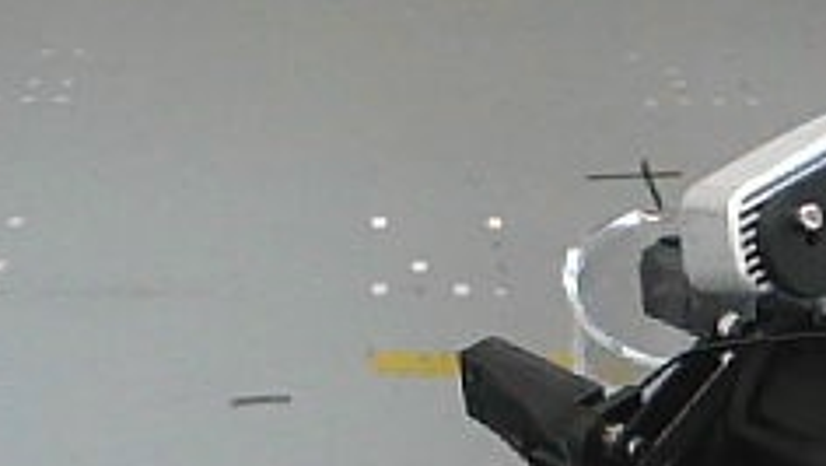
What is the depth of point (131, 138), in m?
2.674
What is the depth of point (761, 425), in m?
0.406
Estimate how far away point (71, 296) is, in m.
2.239
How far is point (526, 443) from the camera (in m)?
0.463
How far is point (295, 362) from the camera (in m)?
2.088
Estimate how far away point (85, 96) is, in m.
2.721
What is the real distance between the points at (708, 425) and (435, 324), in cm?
181.5
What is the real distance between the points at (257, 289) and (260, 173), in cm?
23.1
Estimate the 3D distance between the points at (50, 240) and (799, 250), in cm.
214.2
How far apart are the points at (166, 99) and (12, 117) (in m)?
0.241
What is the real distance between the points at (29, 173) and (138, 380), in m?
0.457
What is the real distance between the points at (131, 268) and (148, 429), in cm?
28.3
